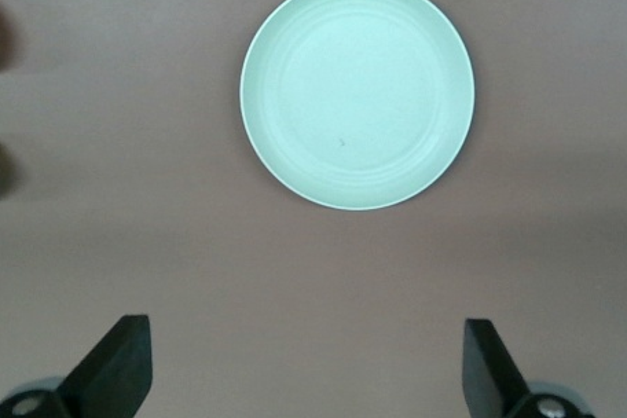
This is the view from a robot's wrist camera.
Is the green plate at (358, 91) on the left or right of the gripper as seen in the photo?
1) right
2) left
Answer: 1
Tell me whether the hand should shift up or down, as the wrist camera sees it, to point at the green plate.
1) down
2) up
Answer: 2
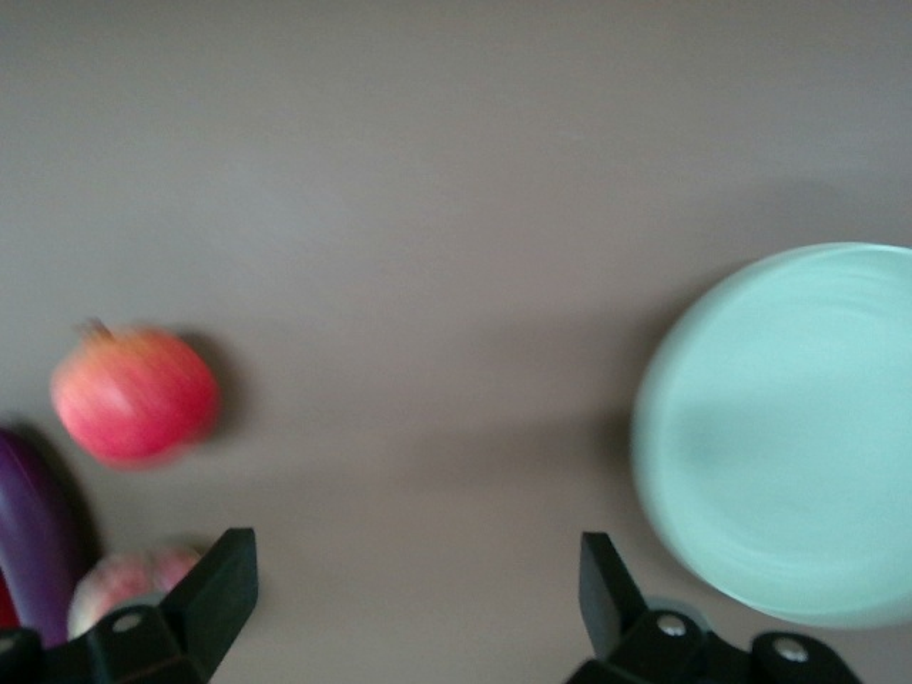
Is the plate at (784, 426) on the left or right of the gripper as seen in the photo?
1) left
2) right
Answer: 2
